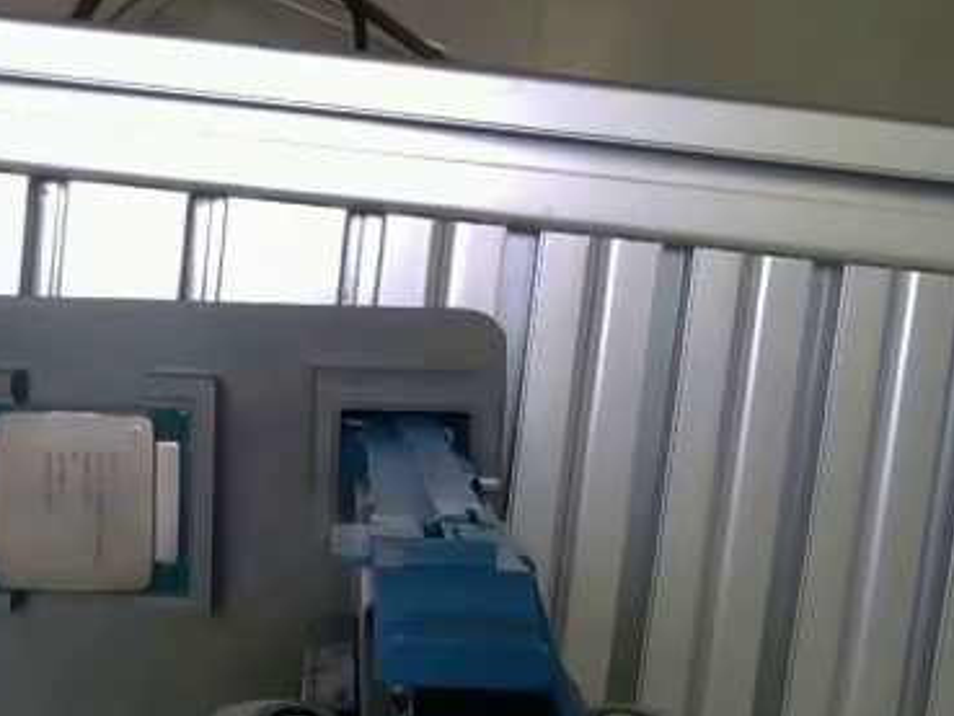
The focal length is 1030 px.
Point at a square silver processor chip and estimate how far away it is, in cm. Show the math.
Location: (73, 471)
Opposite edges: (72, 412), (72, 590)
Apparent size = 590 - 412 = 178 px
Real size ≈ 4.4 cm
Depth = focal length × real size / apparent size = 1030 × 4.4 / 178 = 25.5 cm
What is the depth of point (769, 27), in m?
1.059
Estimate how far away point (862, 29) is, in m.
1.064
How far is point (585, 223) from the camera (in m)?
0.261
